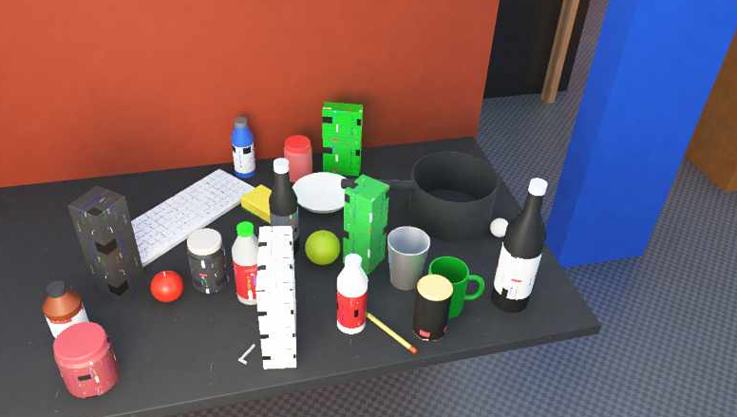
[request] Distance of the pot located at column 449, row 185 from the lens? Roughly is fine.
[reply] Somewhere near 1.6 m.
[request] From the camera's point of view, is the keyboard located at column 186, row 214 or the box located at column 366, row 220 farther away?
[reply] The farther one is the keyboard.
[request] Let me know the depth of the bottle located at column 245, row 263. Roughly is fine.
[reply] I'd estimate 1.2 m.
